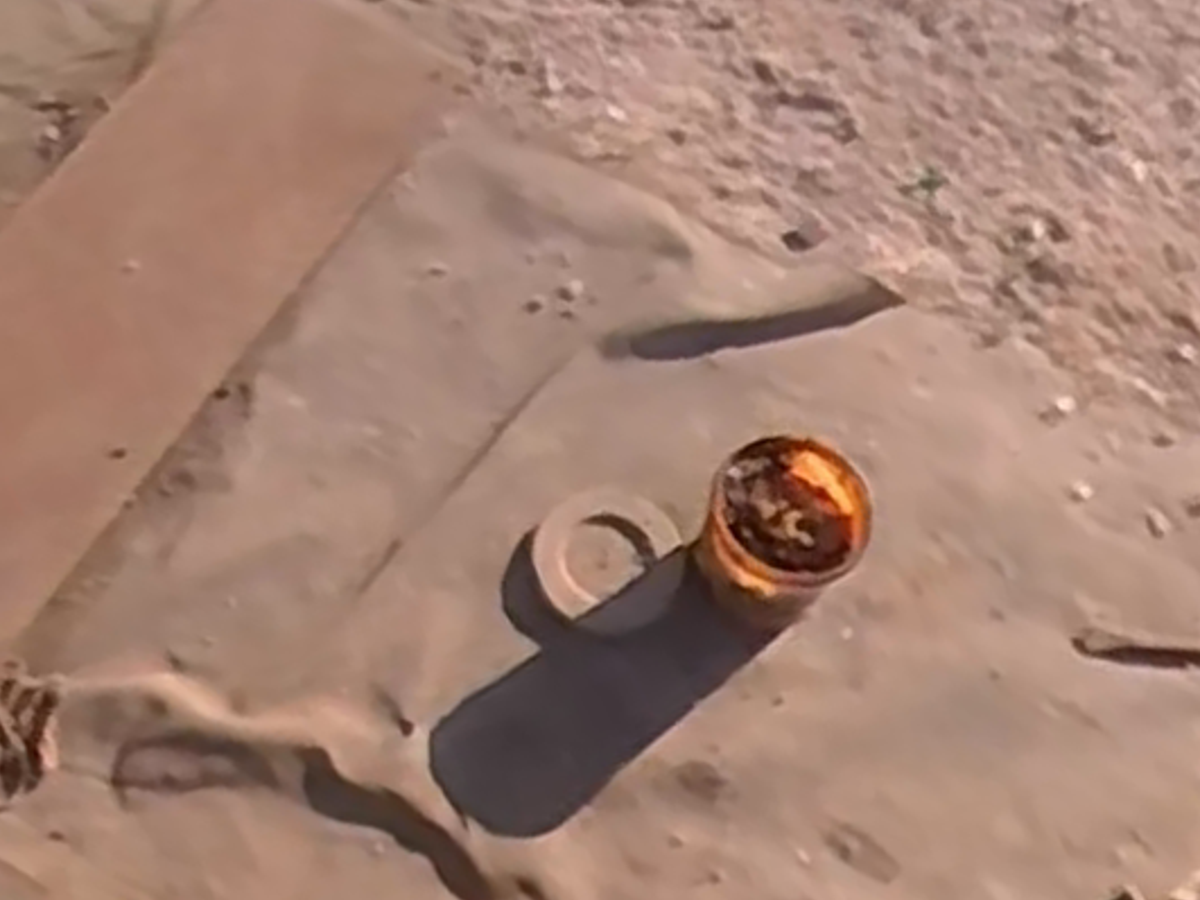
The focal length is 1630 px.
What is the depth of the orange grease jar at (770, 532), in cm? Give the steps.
Opposite edges: (778, 435), (778, 630)
Physical size ≈ 15.8 cm
Size in the image = 630 - 435 = 195 px
Depth = focal length · physical size / size in the image = 1630 · 15.8 / 195 = 132.1 cm
